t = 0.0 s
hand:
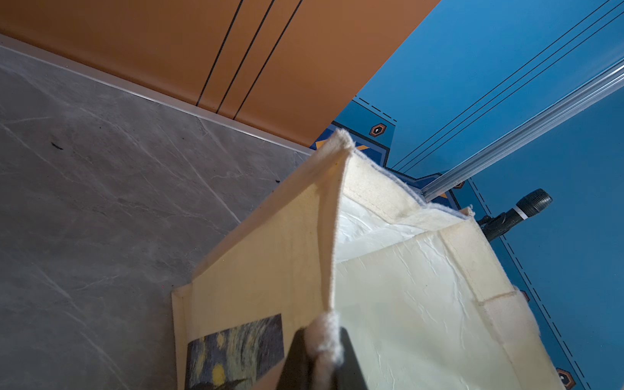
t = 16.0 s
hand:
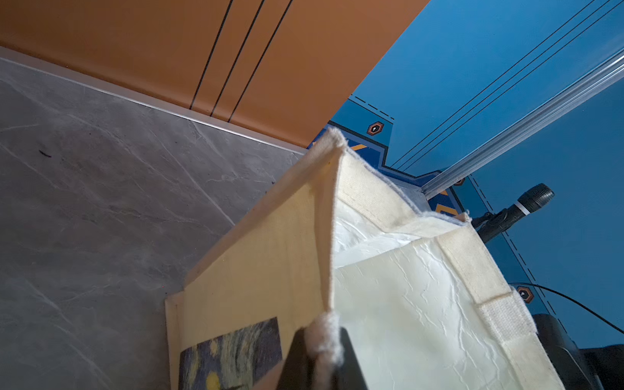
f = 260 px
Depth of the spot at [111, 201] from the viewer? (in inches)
12.7

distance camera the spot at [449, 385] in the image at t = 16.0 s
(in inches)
9.0

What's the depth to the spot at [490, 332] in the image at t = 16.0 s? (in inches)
8.9

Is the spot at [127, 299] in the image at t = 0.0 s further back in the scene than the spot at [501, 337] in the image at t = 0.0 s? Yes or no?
yes

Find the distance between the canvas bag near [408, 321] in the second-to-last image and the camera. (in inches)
9.7

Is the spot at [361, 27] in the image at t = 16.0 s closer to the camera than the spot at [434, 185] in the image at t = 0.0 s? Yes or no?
yes

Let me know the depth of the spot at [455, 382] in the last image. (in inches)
9.0

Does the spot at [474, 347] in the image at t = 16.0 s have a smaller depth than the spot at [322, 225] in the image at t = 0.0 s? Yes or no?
no

